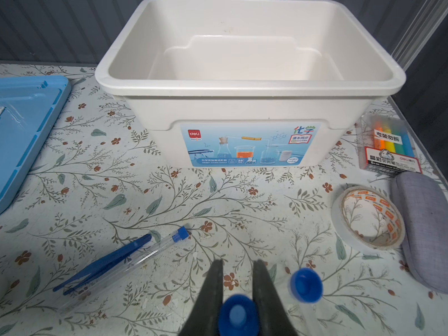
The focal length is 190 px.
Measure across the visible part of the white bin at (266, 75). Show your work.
True size ≈ 30.0 cm
Edges: (99, 83), (403, 83)
Size in the image = 403 − 99 = 304 px
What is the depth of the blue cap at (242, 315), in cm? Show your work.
True size ≈ 1.3 cm
Edges: (219, 315), (257, 315)
Size in the image = 257 − 219 = 38 px
Depth = focal length × true size ÷ size in the image = 190 × 1.3 ÷ 38 = 6.5 cm
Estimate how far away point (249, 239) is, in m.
0.27
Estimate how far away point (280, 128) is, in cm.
24.6
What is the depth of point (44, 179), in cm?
31.5
